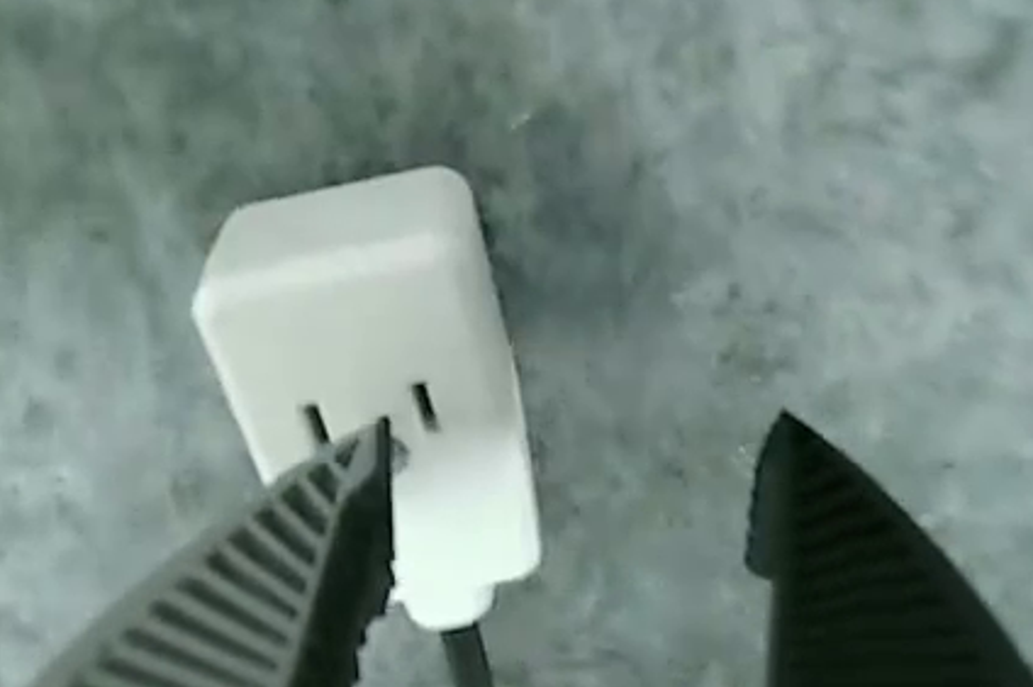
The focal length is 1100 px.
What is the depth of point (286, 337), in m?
0.120
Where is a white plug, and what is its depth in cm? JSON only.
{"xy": [347, 310], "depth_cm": 11.9}
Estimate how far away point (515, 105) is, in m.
0.130
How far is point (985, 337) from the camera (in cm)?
14.2
